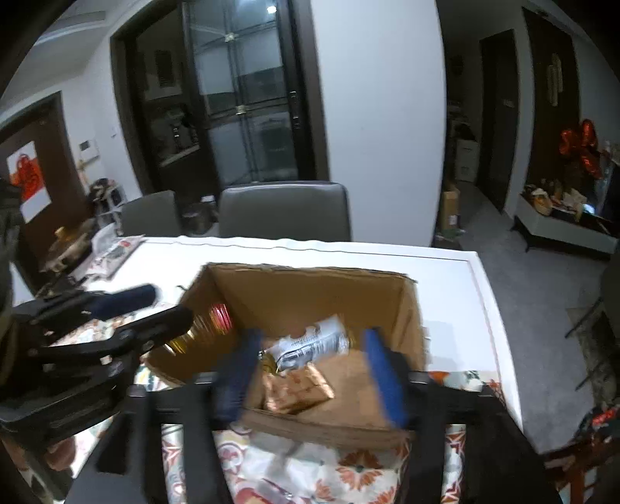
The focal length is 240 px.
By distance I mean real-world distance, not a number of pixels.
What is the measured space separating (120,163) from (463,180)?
3.935m

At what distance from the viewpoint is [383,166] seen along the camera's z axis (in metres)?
1.109

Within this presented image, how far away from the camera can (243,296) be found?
0.948 feet

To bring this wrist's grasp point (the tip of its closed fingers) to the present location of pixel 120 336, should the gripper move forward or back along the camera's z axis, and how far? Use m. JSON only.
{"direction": "back", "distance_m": 0.044}

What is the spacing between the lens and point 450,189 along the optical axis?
3.766ft

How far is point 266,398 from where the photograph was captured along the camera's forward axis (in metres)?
0.249

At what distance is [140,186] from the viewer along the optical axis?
4.917ft

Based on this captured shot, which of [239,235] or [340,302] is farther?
[239,235]

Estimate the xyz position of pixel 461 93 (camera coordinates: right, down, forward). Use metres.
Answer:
(2.115, -2.477, 2.233)

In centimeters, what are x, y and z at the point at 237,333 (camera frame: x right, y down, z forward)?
(-11.4, 10.0, 33.7)

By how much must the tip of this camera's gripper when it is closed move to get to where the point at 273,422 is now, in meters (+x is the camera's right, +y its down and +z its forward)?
(-0.032, 0.083, 0.025)

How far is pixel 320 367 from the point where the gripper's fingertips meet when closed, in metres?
0.201

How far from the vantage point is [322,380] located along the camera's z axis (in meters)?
0.283

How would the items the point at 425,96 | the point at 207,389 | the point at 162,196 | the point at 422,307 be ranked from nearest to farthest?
1. the point at 207,389
2. the point at 422,307
3. the point at 162,196
4. the point at 425,96

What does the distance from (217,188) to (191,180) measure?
0.877 metres

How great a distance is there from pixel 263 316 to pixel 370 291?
0.148 m

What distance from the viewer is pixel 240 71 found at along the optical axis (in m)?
0.976

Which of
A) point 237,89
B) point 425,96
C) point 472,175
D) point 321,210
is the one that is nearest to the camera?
point 321,210

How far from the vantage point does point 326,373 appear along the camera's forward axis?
29.7 cm

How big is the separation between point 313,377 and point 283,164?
1310 millimetres

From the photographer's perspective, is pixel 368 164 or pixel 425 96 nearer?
pixel 425 96

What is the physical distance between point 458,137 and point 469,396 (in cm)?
356.5

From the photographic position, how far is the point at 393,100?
2.862 ft

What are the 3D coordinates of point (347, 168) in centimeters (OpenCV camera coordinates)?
(17.8, -51.5, 116.2)

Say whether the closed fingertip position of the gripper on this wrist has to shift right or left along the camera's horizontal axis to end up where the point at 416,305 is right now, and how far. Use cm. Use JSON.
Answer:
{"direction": "right", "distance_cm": 8.7}

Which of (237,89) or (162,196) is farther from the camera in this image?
(237,89)

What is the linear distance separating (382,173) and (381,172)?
0.010 metres
